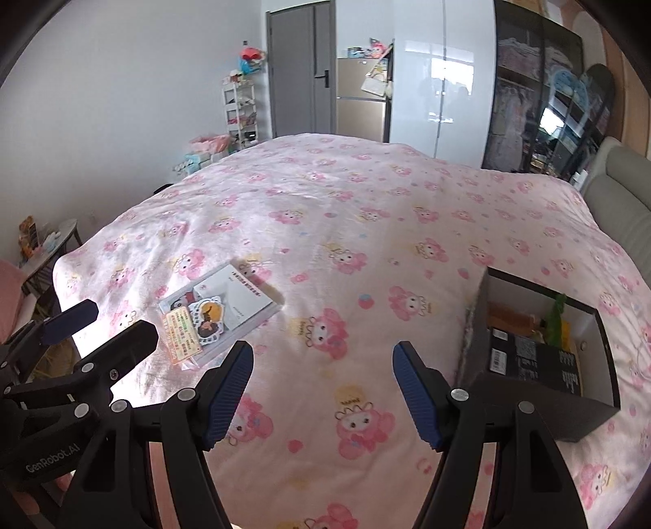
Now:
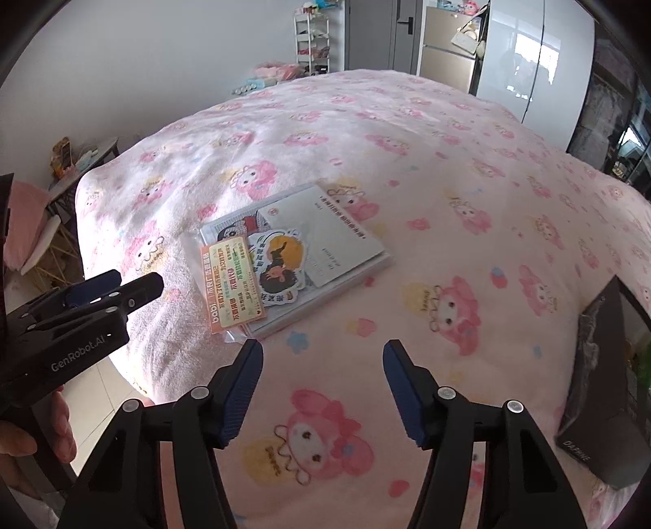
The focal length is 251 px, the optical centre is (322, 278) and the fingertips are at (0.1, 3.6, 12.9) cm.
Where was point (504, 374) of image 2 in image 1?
[371, 367]
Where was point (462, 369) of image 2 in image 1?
[333, 368]
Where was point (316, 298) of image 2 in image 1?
[230, 337]
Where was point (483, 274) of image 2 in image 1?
[352, 302]
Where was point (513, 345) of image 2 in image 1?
[379, 346]
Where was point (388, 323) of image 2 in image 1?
[275, 345]
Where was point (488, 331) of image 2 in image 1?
[354, 340]
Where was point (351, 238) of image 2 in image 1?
[251, 297]
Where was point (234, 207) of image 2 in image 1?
[178, 287]
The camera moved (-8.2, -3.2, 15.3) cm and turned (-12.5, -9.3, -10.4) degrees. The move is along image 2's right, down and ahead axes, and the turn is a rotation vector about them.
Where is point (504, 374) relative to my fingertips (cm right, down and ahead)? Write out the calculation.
In image 1: (371, 367)
Lens distortion: too large to triangulate
Depth by eye ≈ 19.7 cm
Right of the camera ≈ 19.1 cm
Down from the camera ≈ 10.0 cm
Offset = (right, down, depth) − fingertips = (19.1, 10.0, 19.7) − (0.1, 3.6, 12.9) = (19.0, 6.4, 6.8) cm
If I closed now, would that point be between the fingertips? no
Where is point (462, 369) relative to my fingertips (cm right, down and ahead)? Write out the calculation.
In image 1: (333, 368)
Lens distortion: too large to triangulate
Depth by eye ≈ 20.5 cm
Right of the camera ≈ 13.6 cm
Down from the camera ≈ 8.9 cm
Offset = (right, down, depth) − fingertips = (13.6, 8.9, 20.5) − (0.1, 3.6, 12.9) = (13.5, 5.3, 7.6) cm
If I closed now, would that point be between the fingertips? no
